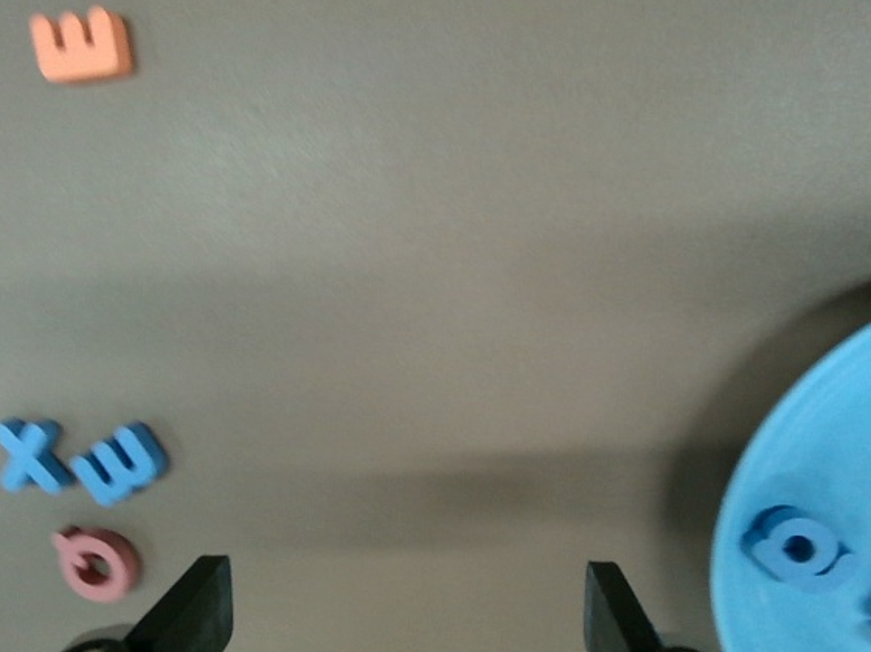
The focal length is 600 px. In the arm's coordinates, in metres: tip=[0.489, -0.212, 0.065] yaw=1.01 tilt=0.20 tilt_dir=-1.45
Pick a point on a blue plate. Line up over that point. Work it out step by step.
Blue plate: pixel (826, 533)
Where the gripper would land: (449, 482)
Gap right in the image ≈ 0.131 m
Gap up in the image ≈ -0.007 m
Image right, in the arm's axes = (cos(yaw), sin(yaw)) = (cos(1.01), sin(1.01)) = (0.532, 0.847)
Image up, in the arm's axes = (-sin(yaw), cos(yaw)) = (-0.847, 0.532)
Move = gap right · image right + gap up · image up = 0.131 · (0.532, 0.847) + (-0.007) · (-0.847, 0.532) = (0.076, 0.107) m
Goal = tip + move = (0.489, -0.212) + (0.076, 0.107) = (0.565, -0.105) m
Length of the move = √(0.076² + 0.107²) = 0.131 m
Lined up to begin with (within 0.02 m)? 0.131 ≥ 0.02, so no
